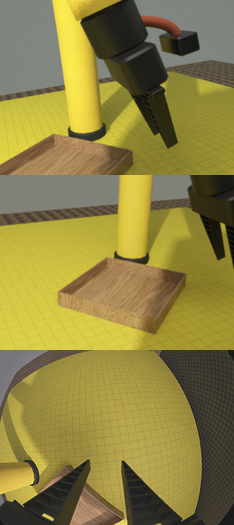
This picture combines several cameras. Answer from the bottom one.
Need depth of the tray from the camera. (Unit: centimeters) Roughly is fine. Maybe 17 cm.
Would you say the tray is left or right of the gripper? For the tray, it's left.
